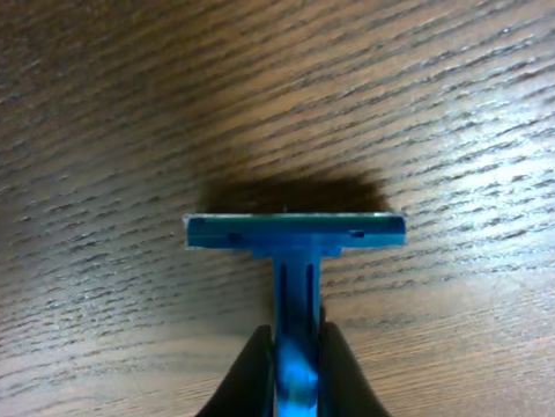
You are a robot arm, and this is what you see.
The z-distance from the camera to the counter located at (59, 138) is 7.3 cm.
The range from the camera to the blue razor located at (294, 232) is 7.0 cm.
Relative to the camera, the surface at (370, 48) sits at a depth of 6.3 cm.
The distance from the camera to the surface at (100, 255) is 8.8 cm.
